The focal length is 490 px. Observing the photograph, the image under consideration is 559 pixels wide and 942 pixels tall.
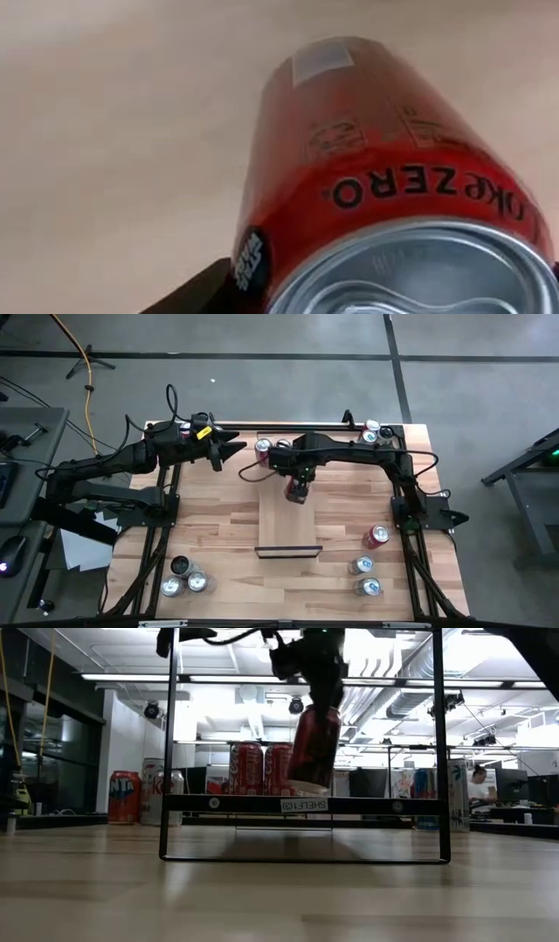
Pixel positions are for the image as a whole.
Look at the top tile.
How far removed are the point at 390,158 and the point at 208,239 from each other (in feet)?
0.547

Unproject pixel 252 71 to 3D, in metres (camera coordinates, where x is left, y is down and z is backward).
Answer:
(0.011, -0.036, -0.216)

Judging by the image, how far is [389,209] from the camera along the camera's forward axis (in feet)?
0.247

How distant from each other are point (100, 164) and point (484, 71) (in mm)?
174

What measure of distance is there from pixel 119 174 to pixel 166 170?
0.021 meters

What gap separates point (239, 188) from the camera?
0.228 m

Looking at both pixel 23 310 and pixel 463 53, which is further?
pixel 23 310

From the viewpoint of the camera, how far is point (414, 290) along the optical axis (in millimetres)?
80

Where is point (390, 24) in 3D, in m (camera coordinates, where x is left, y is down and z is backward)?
(-0.047, -0.056, -0.206)

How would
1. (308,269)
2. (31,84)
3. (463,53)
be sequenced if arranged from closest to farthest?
(308,269) → (463,53) → (31,84)

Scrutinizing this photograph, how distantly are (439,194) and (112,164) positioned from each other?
0.184 meters

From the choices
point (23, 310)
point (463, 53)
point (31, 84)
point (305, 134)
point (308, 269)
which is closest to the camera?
point (308, 269)

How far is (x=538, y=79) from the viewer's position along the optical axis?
0.204m

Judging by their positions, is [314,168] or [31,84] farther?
[31,84]

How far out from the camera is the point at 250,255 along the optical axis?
8.7 centimetres

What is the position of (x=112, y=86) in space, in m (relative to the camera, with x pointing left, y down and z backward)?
(0.069, -0.029, -0.223)

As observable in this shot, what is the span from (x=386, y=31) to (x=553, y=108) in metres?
0.083

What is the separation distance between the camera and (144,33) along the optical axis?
0.217 metres

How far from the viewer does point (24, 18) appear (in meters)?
0.220

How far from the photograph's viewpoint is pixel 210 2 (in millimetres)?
211

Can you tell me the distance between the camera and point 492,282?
79 mm

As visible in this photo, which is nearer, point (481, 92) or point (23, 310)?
point (481, 92)
